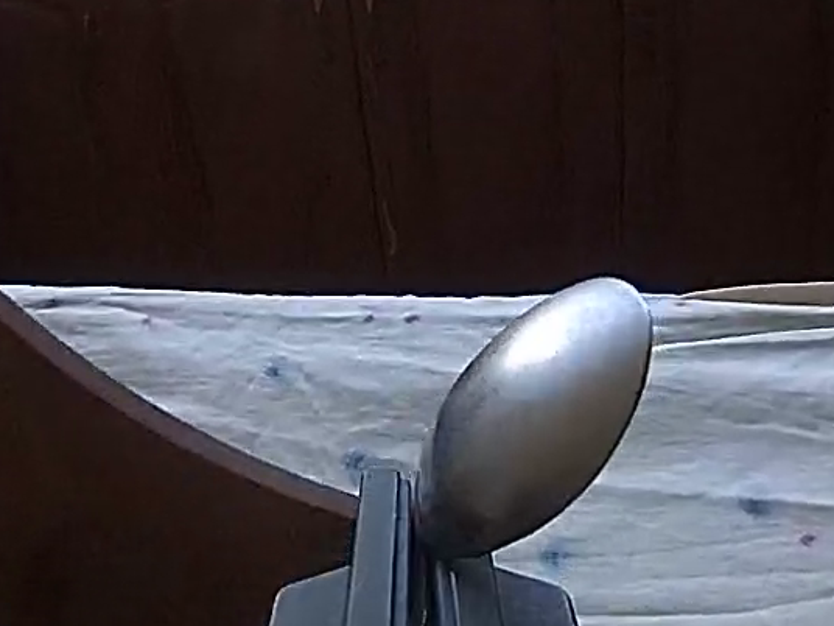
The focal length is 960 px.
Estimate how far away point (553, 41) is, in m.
1.206
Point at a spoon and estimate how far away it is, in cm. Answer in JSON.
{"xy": [536, 416], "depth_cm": 10.0}
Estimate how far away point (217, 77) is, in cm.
132.4
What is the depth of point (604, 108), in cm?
123.8
